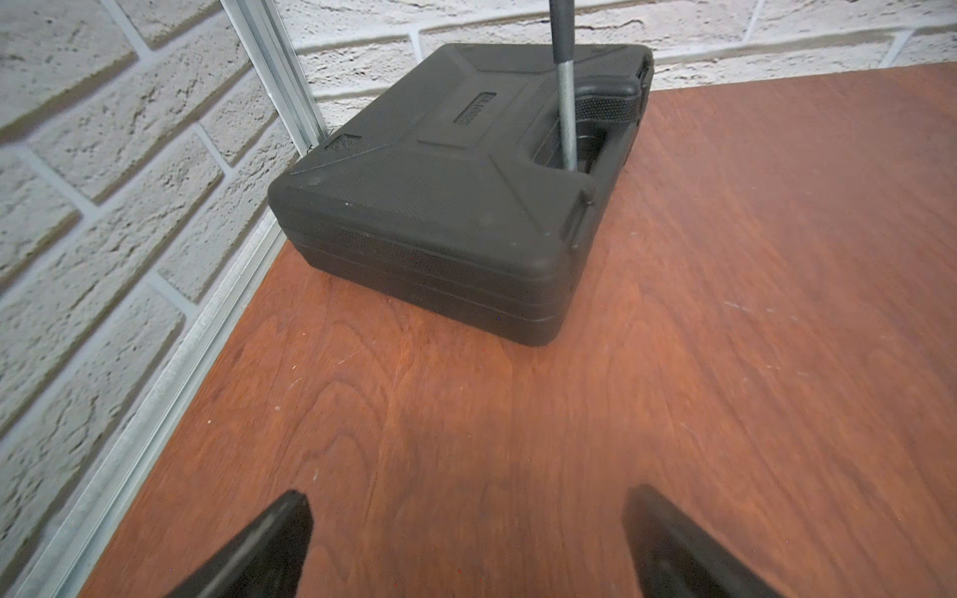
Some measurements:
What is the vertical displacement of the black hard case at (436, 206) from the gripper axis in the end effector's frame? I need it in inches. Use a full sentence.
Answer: For the arm to point straight at the black hard case, its up/down shift in the gripper's own frame is 2.1 in up.
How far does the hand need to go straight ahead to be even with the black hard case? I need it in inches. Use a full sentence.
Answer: Along the gripper's pointing direction, the black hard case lies ahead of the fingertips by 4.2 in.
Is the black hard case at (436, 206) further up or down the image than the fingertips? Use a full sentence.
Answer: The black hard case at (436, 206) is further up in the image.
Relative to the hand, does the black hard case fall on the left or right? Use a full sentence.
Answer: Relative to the gripper, the black hard case is on the left.
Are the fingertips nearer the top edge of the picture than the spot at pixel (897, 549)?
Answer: Yes.
